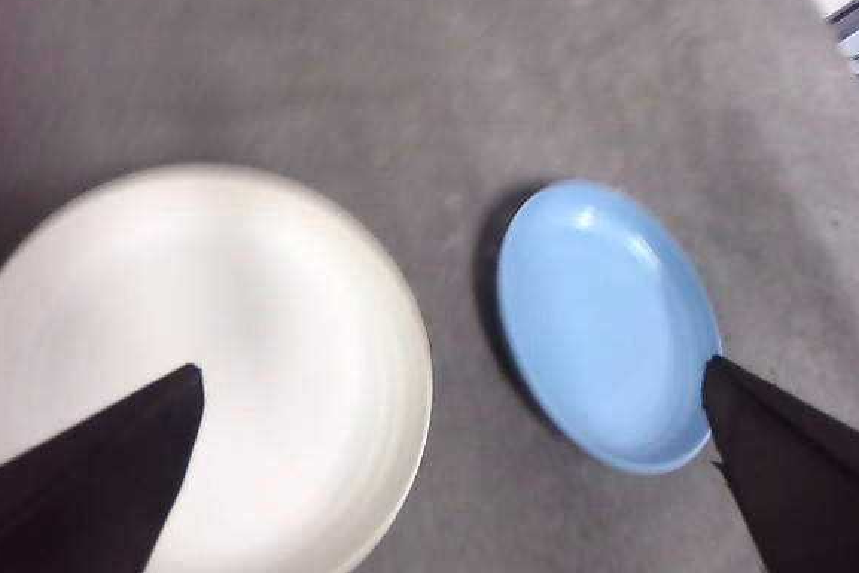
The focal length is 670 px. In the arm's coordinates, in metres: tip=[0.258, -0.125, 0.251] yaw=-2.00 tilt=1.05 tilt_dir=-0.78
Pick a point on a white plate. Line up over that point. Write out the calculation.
White plate: at (225, 268)
Where the gripper would land: (187, 549)
Offset right in the picture ≈ -0.011 m (measured parallel to the ground, though from here the point appears right of the landing spot)
Offset up in the picture ≈ 0.128 m
Picture right, in the arm's axes = (cos(yaw), sin(yaw)) = (cos(-2.00), sin(-2.00)) = (-0.416, -0.909)
Picture up, in the arm's axes = (-sin(yaw), cos(yaw)) = (0.909, -0.416)
Move = offset right × picture right + offset up × picture up = -0.011 × (-0.416, -0.909) + 0.128 × (0.909, -0.416) = (0.121, -0.043) m
Goal = tip + move = (0.258, -0.125) + (0.121, -0.043) = (0.379, -0.168) m
Distance to move = √(0.121² + (-0.043)²) = 0.128 m
Lined up to begin with (within 0.02 m)? 0.128 ≥ 0.02, so no
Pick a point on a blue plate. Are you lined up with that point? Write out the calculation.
Blue plate: at (609, 320)
Where the gripper would land: (187, 549)
Offset right in the picture ≈ 0.251 m
Offset up in the picture ≈ 0.160 m
Picture right, in the arm's axes = (cos(yaw), sin(yaw)) = (cos(-2.00), sin(-2.00)) = (-0.416, -0.909)
Picture up, in the arm's axes = (-sin(yaw), cos(yaw)) = (0.909, -0.416)
Move = offset right × picture right + offset up × picture up = 0.251 × (-0.416, -0.909) + 0.160 × (0.909, -0.416) = (0.041, -0.295) m
Goal = tip + move = (0.258, -0.125) + (0.041, -0.295) = (0.299, -0.420) m
Distance to move = √(0.041² + (-0.295)²) = 0.298 m
Lined up (within 0.02 m)? 0.298 ≥ 0.02, so no
